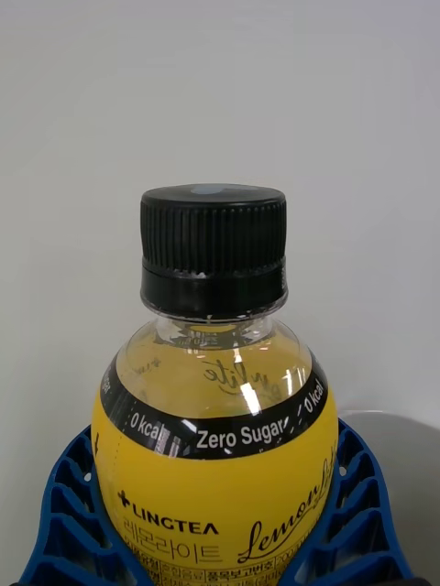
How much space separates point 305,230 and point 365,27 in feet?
0.48

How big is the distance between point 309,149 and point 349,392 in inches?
10.04

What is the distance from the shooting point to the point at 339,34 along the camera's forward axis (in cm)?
24.4

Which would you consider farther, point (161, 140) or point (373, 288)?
point (373, 288)

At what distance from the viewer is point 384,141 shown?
0.30 metres

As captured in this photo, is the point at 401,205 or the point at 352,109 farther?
the point at 401,205

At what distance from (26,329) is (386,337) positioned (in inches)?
13.19

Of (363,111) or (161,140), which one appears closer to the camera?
(161,140)

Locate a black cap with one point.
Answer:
[214, 240]

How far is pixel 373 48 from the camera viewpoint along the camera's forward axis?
263 millimetres

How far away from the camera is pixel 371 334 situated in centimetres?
36.7

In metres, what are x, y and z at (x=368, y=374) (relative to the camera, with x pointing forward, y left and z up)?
(0.385, -0.161, -0.085)

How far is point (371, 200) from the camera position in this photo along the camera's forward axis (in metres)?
0.31

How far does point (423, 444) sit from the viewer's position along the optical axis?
380mm

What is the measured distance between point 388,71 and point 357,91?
0.04 metres

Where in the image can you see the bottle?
(214, 439)

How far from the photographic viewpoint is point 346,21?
244mm

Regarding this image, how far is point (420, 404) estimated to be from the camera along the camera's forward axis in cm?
40.1

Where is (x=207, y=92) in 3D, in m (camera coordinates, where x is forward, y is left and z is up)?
(0.229, 0.007, 0.129)
